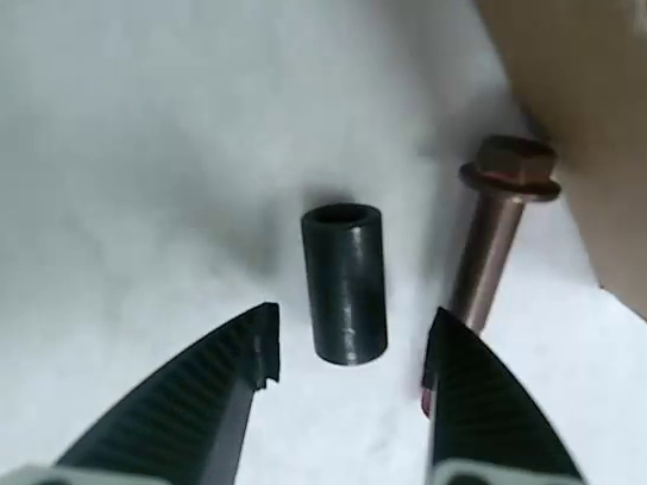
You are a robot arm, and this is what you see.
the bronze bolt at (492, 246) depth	12 cm
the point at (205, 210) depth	13 cm
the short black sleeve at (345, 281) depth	12 cm
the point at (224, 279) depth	13 cm
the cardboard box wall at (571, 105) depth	10 cm
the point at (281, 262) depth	13 cm
